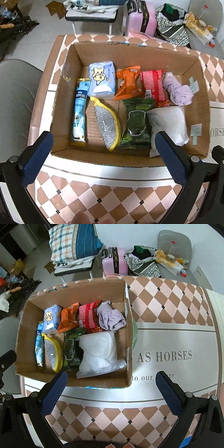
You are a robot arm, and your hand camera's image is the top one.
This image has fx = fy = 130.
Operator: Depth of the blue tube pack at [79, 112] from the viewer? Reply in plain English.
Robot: The blue tube pack at [79, 112] is at a depth of 29 cm.
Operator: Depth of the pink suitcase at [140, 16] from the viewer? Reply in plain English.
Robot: The pink suitcase at [140, 16] is at a depth of 74 cm.
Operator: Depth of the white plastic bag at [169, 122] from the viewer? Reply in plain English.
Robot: The white plastic bag at [169, 122] is at a depth of 24 cm.
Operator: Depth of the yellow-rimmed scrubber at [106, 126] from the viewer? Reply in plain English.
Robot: The yellow-rimmed scrubber at [106, 126] is at a depth of 27 cm.
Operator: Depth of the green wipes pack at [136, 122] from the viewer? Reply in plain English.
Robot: The green wipes pack at [136, 122] is at a depth of 27 cm.
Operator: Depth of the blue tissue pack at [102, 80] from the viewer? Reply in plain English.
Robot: The blue tissue pack at [102, 80] is at a depth of 31 cm.
